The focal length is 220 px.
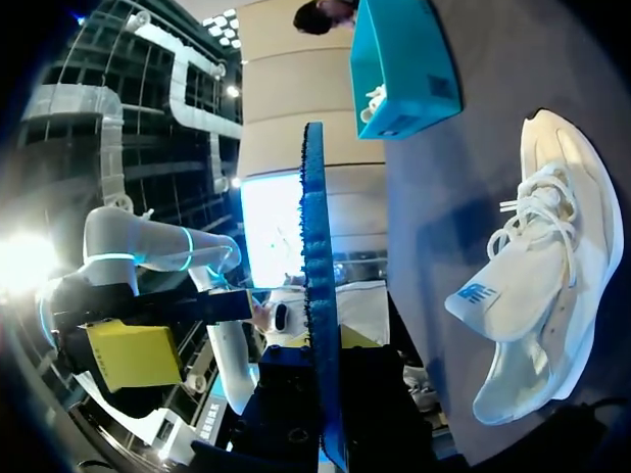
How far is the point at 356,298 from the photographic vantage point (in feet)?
3.498

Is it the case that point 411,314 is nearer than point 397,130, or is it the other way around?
point 397,130

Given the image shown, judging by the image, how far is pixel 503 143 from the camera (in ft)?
0.600

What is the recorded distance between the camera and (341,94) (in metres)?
1.813

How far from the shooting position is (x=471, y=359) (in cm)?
26.9

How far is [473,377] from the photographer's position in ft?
0.812

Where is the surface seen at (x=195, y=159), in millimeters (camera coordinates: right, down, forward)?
(-3555, -2265, 5352)

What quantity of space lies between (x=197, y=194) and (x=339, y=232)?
5297 mm

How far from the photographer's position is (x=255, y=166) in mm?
1947

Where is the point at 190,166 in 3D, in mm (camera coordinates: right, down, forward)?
(-3622, -2042, 5216)

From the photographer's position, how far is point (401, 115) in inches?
13.66

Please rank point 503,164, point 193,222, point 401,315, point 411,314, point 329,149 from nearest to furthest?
point 503,164 → point 411,314 → point 401,315 → point 329,149 → point 193,222

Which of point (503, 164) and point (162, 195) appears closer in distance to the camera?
point (503, 164)

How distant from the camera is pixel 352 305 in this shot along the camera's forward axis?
1050mm

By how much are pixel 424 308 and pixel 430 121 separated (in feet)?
1.576

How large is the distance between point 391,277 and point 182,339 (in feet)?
22.728

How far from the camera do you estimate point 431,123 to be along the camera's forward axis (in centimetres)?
37.0

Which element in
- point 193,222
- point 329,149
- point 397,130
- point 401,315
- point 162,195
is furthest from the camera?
point 193,222

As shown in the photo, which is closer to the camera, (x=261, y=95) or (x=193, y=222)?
(x=261, y=95)

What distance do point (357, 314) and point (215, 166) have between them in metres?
6.331

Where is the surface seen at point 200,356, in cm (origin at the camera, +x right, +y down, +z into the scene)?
(-387.9, 383.9, 555.8)

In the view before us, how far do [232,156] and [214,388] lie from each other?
20.302 ft

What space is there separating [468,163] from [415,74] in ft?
0.580
